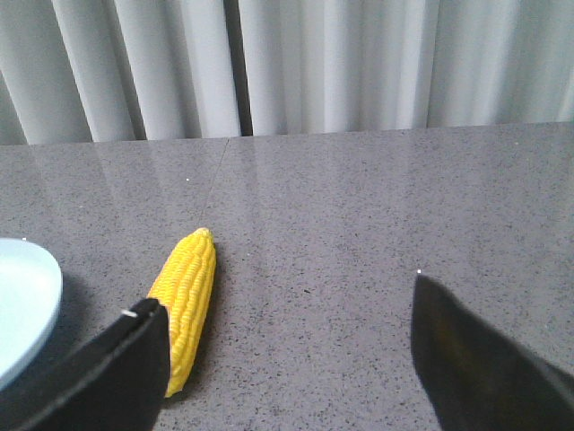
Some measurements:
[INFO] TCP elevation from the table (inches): 7.5
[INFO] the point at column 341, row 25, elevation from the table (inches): 6.2
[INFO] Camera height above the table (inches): 11.0
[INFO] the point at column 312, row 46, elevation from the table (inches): 5.1
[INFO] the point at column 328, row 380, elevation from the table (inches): 0.0
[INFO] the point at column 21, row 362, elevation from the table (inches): 0.8
